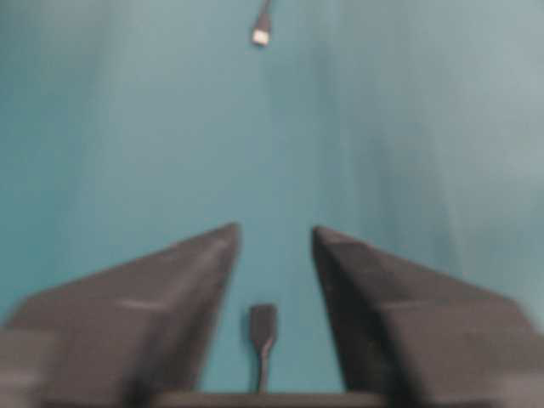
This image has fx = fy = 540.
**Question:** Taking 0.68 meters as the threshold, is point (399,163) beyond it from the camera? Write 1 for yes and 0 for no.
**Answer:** 0

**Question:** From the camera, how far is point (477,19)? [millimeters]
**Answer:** 489 millimeters.

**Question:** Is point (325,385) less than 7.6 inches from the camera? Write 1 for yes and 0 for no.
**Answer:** 0

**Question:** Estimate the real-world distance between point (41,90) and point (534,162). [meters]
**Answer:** 0.400 meters.

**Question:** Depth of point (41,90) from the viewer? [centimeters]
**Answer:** 45.1 centimeters.

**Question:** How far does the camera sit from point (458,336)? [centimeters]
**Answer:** 7.4 centimeters.

